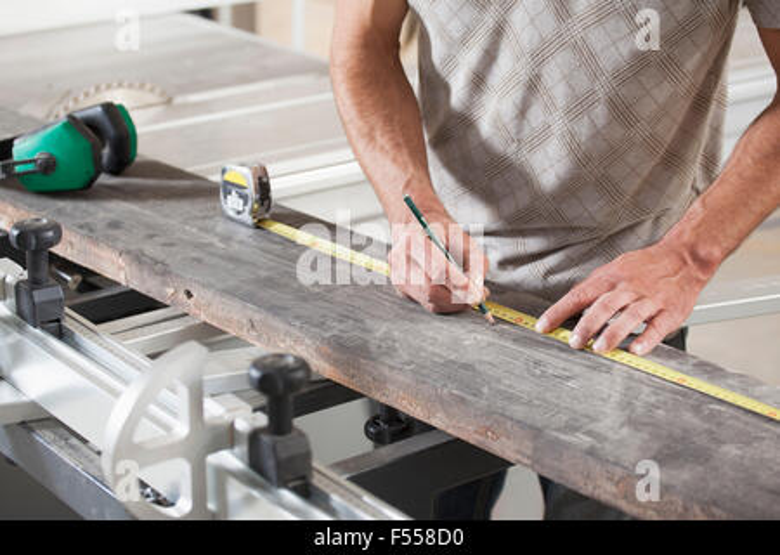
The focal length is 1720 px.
Compute the depth of the pencil at column 442, row 248 in camera coordinates. -> 1.72 meters
Along the viewing direction, how far away is the spot at pixel column 588, row 75? -> 1.85 meters
Let me know the depth of the tape measure at column 245, row 193. -> 1.87 meters
